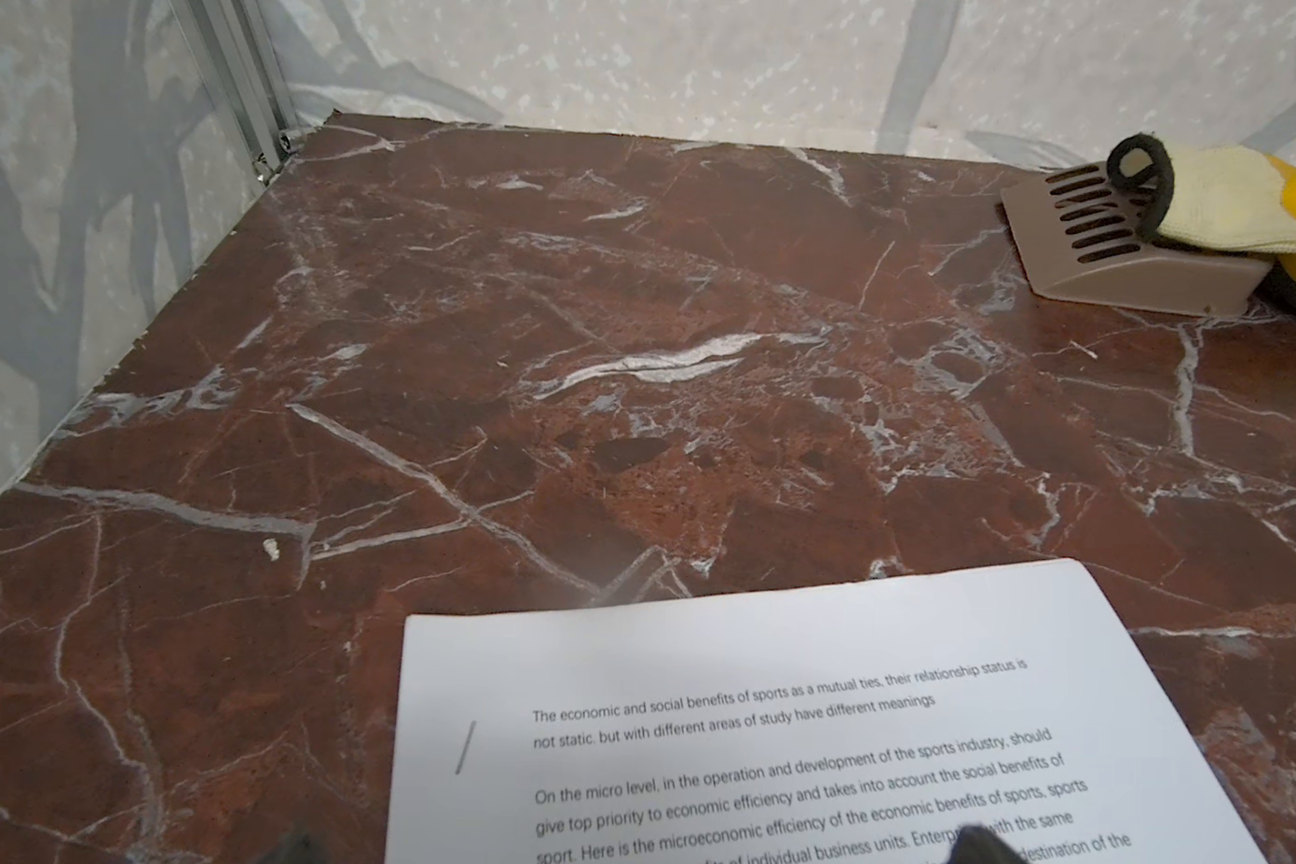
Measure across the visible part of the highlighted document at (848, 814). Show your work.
Physical size ≈ 21.6 cm
Opposite edges: (388, 814), (1238, 814)
Size in pixels = 1238 − 388 = 850 px
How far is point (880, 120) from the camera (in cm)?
37.7
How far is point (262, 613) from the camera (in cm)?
18.8
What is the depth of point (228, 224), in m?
0.394
